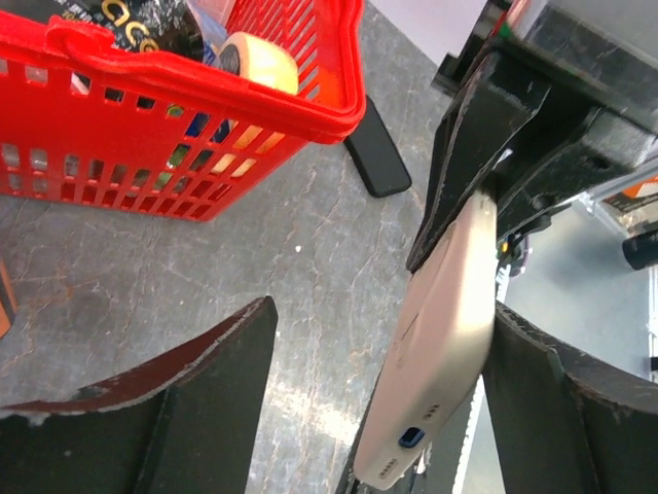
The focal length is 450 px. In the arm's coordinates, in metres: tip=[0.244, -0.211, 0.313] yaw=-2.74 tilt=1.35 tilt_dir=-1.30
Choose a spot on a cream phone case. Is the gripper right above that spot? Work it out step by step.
Cream phone case: at (438, 352)
Spot straight below the gripper: (197, 397)
Gap right in the image ≈ 0.000 m
Gap up in the image ≈ -0.022 m, ignoring height (the point only appears above the landing spot because of the viewpoint)
Image right, in the arm's axes = (cos(yaw), sin(yaw)) = (cos(-2.74), sin(-2.74)) = (-0.920, -0.391)
Image up, in the arm's axes = (-sin(yaw), cos(yaw)) = (0.391, -0.920)
Move = gap right × image right + gap up × image up = 0.000 × (-0.920, -0.391) + (-0.022) × (0.391, -0.920) = (-0.009, 0.020) m
Target = tip + move = (0.244, -0.211) + (-0.009, 0.020) = (0.235, -0.191) m
Distance to move = √((-0.009)² + 0.020²) = 0.022 m
Lined up (within 0.02 m)? 0.022 ≥ 0.02, so no
